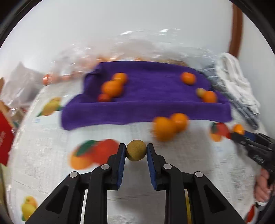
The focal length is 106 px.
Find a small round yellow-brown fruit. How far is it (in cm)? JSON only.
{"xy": [136, 152], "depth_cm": 10.9}
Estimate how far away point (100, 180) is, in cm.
6.0
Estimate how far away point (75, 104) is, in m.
0.15
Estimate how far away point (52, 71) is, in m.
0.23
